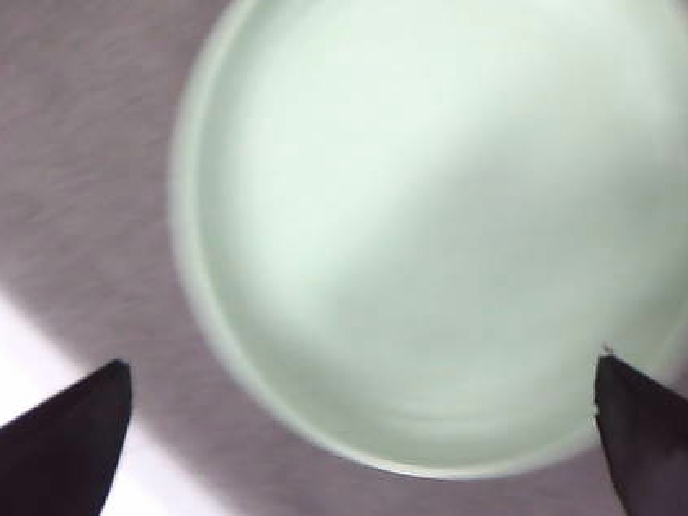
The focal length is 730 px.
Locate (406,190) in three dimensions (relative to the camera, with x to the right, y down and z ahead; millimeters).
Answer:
(23, -25, 272)

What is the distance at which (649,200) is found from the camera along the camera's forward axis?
0.903 feet

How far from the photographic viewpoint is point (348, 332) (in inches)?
10.73

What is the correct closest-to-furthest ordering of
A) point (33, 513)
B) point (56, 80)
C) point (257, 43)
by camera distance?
point (33, 513), point (257, 43), point (56, 80)

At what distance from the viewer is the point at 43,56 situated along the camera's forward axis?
0.27m

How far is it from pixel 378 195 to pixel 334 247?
0.03m

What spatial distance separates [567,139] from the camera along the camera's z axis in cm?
27.6

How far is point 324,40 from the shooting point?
0.26 meters

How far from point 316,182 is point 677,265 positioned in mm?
136

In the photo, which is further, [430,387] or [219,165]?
[430,387]

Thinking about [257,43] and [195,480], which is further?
[195,480]

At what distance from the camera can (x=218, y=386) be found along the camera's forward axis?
281 mm

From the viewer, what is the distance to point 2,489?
8.9 centimetres

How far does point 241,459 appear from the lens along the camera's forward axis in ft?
0.93

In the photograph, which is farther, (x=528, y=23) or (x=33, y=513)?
(x=528, y=23)

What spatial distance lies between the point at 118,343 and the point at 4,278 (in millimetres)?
47

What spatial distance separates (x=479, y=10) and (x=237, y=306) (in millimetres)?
139

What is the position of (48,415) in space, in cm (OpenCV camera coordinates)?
(-4.0, 2.1, 10.3)

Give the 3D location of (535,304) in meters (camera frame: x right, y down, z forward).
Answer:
(0.072, 0.018, 0.278)

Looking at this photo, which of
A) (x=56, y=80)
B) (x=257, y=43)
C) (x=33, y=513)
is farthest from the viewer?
(x=56, y=80)

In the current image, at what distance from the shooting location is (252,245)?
0.863 feet

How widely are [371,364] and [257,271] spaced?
54 mm

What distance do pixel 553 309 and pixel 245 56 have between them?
14.6 cm
